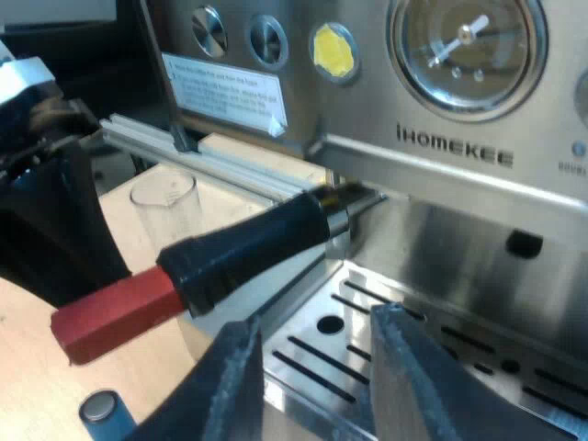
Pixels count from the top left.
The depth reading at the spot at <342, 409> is 32.9 centimeters.
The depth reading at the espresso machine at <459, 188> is 18.6 centimeters.
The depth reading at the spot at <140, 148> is 73.2 centimeters.
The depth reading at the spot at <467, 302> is 36.9 centimeters.
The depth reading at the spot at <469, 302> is 36.8 centimeters.
